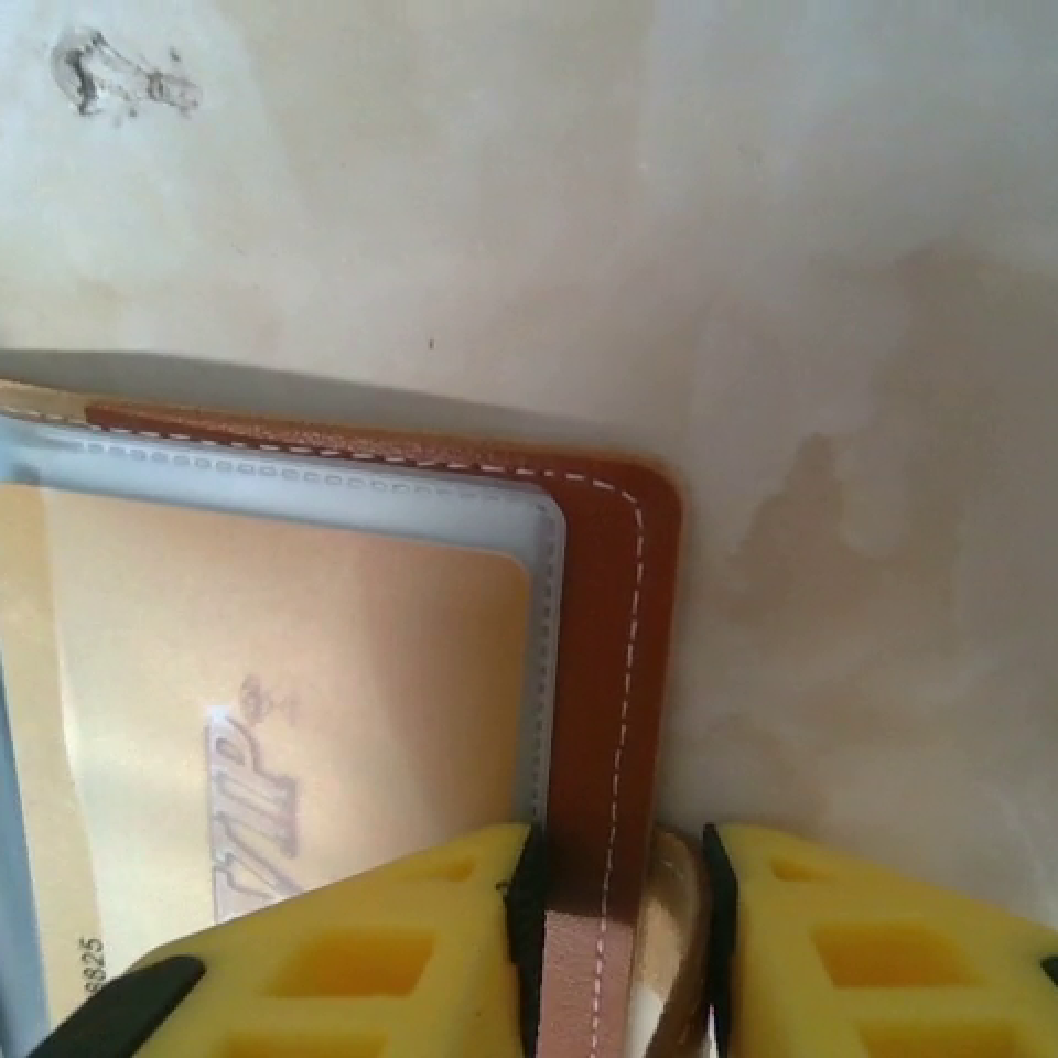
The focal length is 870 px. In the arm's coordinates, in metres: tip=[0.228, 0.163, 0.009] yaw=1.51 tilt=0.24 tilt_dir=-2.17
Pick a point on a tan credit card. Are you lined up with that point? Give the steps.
Tan credit card: pixel (272, 706)
Spot straight below the gripper: (627, 866)
Offset right in the picture ≈ -0.038 m
Offset up in the picture ≈ 0.018 m
Picture right, in the arm's axes = (cos(yaw), sin(yaw)) = (cos(1.51), sin(1.51)) = (0.061, 0.998)
Picture up, in the arm's axes = (-sin(yaw), cos(yaw)) = (-0.998, 0.061)
Move = offset right · picture right + offset up · picture up = -0.038 · (0.061, 0.998) + 0.018 · (-0.998, 0.061) = (-0.020, -0.037) m
Target = tip + move = (0.228, 0.163) + (-0.020, -0.037) = (0.208, 0.126) m
Distance to move = √((-0.020)² + (-0.037)²) = 0.042 m
Lined up (within 0.02 m)? 0.042 ≥ 0.02, so no
